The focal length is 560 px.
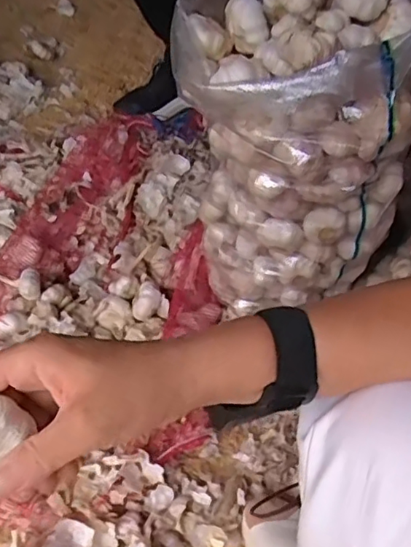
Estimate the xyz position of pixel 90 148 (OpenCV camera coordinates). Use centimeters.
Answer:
(-23.6, -25.8, 119.1)

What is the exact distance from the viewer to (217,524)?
2.407ft

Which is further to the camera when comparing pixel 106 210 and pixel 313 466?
pixel 106 210

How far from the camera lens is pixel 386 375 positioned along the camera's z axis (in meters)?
0.347

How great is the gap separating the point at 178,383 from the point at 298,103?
16.22 inches

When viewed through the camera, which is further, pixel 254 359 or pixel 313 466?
pixel 313 466

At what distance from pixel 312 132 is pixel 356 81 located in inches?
2.98

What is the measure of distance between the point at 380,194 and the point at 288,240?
0.143 m

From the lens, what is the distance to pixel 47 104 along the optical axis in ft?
4.799

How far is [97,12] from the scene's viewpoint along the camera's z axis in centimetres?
180.5

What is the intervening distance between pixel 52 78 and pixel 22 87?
119 mm

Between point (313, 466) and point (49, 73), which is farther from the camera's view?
point (49, 73)

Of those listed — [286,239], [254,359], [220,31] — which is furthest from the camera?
[286,239]

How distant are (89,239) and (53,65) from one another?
76.7cm

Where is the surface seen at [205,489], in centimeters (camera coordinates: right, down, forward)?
(0.1, 30.0, 76.8)

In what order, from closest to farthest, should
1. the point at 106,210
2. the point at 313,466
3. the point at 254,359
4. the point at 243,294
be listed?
the point at 254,359 → the point at 313,466 → the point at 243,294 → the point at 106,210

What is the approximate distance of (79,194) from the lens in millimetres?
1087

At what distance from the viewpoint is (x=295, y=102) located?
615 mm

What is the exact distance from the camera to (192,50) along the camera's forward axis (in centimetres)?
67.4

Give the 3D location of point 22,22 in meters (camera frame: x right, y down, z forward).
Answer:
(-0.535, -0.735, 1.721)

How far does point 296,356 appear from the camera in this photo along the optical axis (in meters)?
0.333

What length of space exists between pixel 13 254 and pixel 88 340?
0.702 metres

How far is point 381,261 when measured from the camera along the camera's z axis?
0.955 meters
